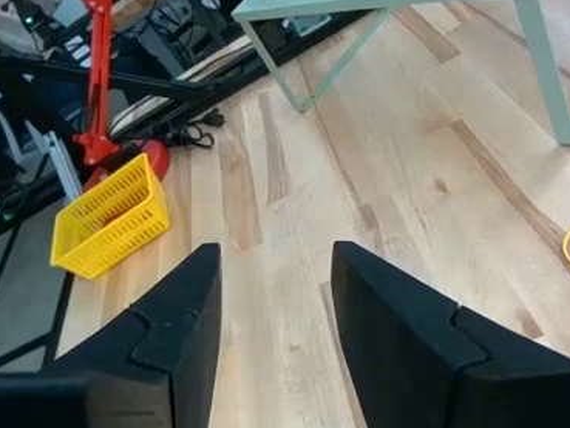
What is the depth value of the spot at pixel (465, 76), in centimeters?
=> That's 52.1 centimeters.
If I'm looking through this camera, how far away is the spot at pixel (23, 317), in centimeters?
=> I'd say 244.6 centimeters.
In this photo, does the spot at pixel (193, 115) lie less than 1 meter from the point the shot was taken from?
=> Yes.
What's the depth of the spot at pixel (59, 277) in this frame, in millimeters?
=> 2520 millimeters or so.
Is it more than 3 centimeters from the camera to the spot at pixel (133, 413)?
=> Yes.
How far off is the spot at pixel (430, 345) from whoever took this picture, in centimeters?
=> Approximately 6.8 centimeters.
